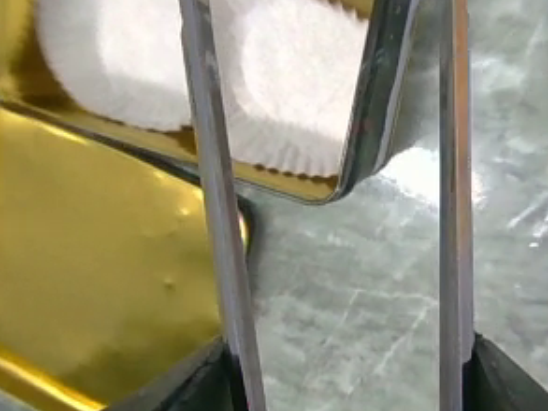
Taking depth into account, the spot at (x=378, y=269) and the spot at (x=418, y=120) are 7.3 cm apart.
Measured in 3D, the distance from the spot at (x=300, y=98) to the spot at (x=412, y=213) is 7.1 cm.
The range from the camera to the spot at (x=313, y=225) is 35.1 cm.
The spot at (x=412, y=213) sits 32.7 cm from the camera.
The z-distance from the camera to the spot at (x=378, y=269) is 34.2 cm.
